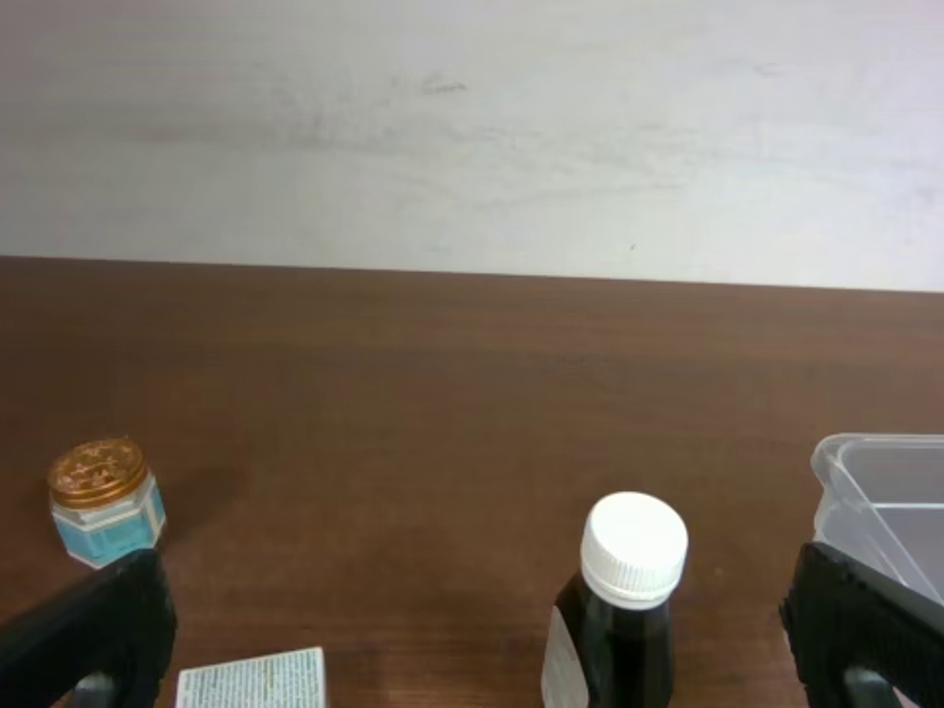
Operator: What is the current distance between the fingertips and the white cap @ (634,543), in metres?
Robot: 0.100 m
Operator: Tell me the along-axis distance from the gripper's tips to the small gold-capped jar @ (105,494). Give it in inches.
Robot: 6.0 in
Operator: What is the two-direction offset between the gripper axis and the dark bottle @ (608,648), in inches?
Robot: 1.5 in to the right; 3.6 in down
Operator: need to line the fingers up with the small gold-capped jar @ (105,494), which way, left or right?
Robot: left
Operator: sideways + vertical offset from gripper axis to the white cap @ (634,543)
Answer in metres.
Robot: 0.043 m to the right; 0.057 m down
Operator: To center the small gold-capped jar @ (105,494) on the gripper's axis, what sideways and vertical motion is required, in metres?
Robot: 0.168 m to the left; 0.106 m down
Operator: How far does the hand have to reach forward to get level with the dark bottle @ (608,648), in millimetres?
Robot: 63 mm
